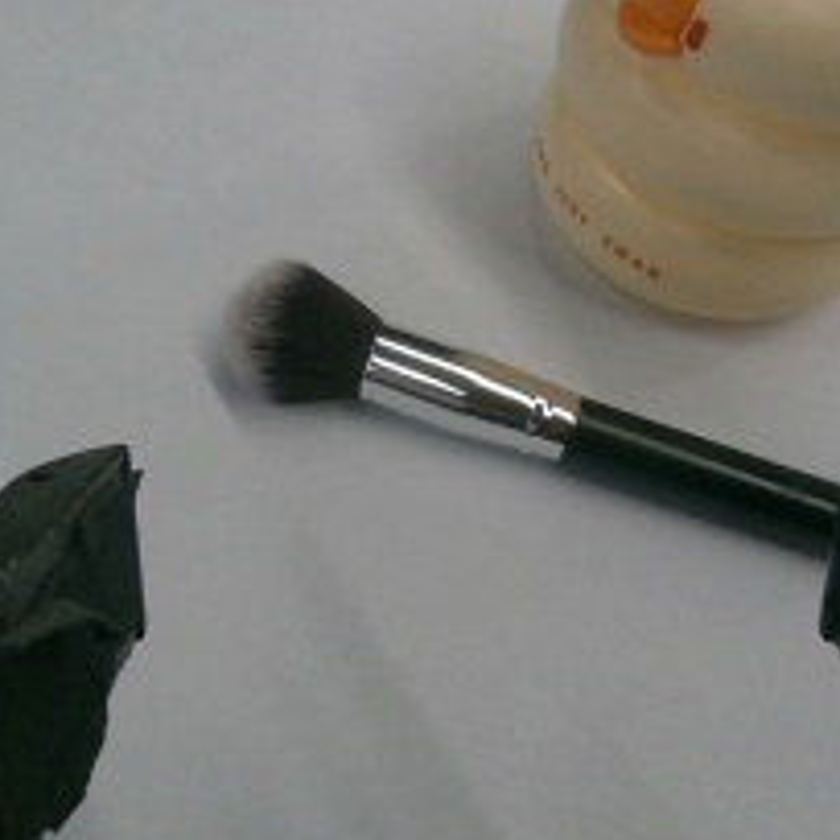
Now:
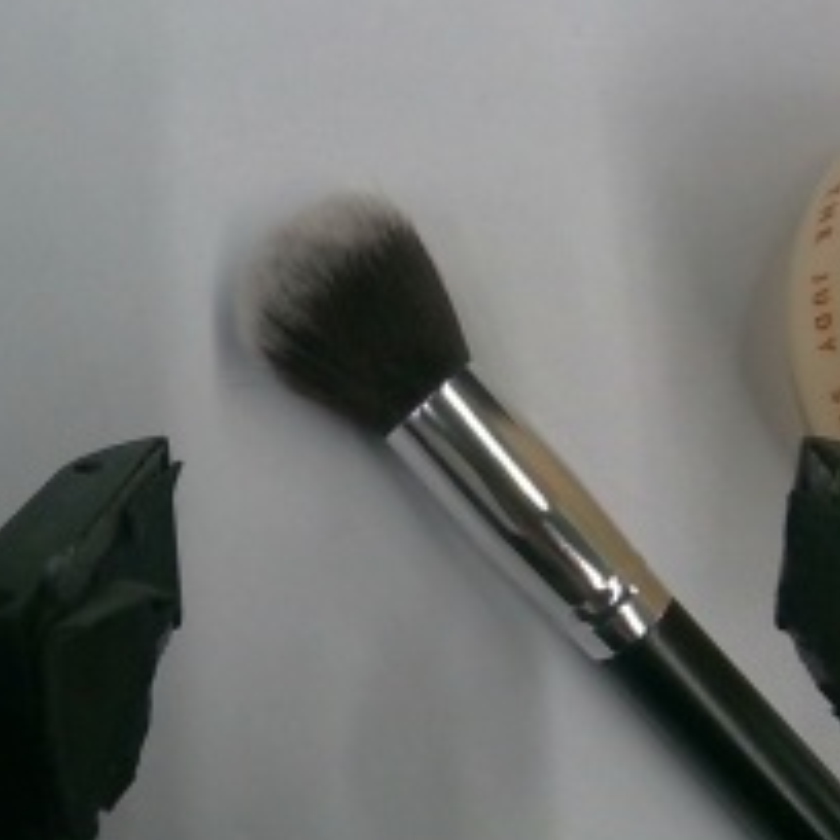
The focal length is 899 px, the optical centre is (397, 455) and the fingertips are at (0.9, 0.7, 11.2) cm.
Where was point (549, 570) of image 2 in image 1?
[496, 417]
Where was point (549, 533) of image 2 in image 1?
[484, 386]
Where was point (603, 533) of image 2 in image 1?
[520, 376]
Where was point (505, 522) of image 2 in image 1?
[452, 402]
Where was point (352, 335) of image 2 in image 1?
[309, 331]
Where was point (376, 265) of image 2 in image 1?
[303, 286]
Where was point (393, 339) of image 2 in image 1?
[334, 324]
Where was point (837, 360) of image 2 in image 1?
[595, 225]
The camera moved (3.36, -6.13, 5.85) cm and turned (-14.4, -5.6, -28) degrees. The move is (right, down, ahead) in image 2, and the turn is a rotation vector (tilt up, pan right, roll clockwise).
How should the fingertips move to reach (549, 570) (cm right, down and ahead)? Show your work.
Same point in image 1: (496, 417)
Lens distortion: small
With the camera's turn undone = (496, 417) rotated by (14.4, 5.6, 28) degrees = (651, 267)
Parallax in y = 267 − 570 = -303 px
Pixels from centre = 267 − 455 = -188 px
Depth = (focal length × move down − pixels from centre × move ahead) ÷ parallax = (899 × (-6.13) − (-188) × 5.85) ÷ (-303) = (-5510.87 − (-1099.8)) ÷ (-303) = -4411.07 ÷ (-303) = 14.6 cm
Right of the camera = (x − centre x) × depth ÷ focal length = (549 − 397) × 14.6 ÷ 899 = 2.5 cm
Down from the camera = (y − centre y) × depth ÷ focal length = (570 − 455) × 14.6 ÷ 899 = 1.9 cm
Offset = (right, down, depth) − fingertips = (2.5, 1.9, 14.6) − (0.9, 0.7, 11.2) = (1.6, 1.2, 3.4) cm
If I closed now, would that point be between the fingertips? no
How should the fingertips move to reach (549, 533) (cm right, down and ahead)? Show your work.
Same point in image 1: (484, 386)
Lens distortion: small
With the camera's turn undone = (484, 386) rotated by (14.4, 5.6, 28) degrees = (657, 231)
Parallax in y = 231 − 533 = -302 px
Pixels from centre = 231 − 455 = -224 px
Depth = (focal length × move down − pixels from centre × move ahead) ÷ parallax = (899 × (-6.13) − (-224) × 5.85) ÷ (-302) = (-5510.87 − (-1310.4)) ÷ (-302) = -4200.47 ÷ (-302) = 13.9 cm
Right of the camera = (x − centre x) × depth ÷ focal length = (549 − 397) × 13.9 ÷ 899 = 2.4 cm
Down from the camera = (y − centre y) × depth ÷ focal length = (533 − 455) × 13.9 ÷ 899 = 1.2 cm
Offset = (right, down, depth) − fingertips = (2.4, 1.2, 13.9) − (0.9, 0.7, 11.2) = (1.5, 0.5, 2.7) cm
If I closed now, would that point be between the fingertips? no
